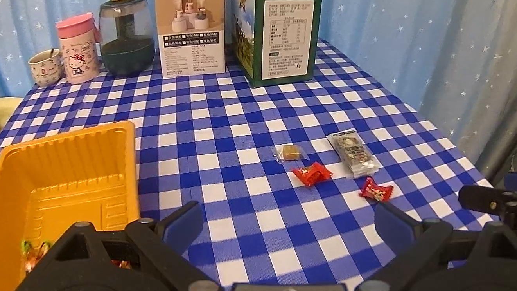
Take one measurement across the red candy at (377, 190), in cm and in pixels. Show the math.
Real size ≈ 3.7 cm
Endpoints: (363, 185), (390, 196)
Apparent size = sqrt((390 - 363)^2 + (196 - 185)^2) = 29 px
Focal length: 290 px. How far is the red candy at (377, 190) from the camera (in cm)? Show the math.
Depth = focal length * real size / apparent size = 290 * 3.7 / 29 = 37.0 cm
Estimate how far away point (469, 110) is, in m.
1.004
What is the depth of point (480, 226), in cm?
32.2
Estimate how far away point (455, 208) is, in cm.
34.9
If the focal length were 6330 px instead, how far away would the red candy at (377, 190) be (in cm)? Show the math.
Depth = focal length * real size / apparent size = 6330 * 3.7 / 29 = 807.6 cm
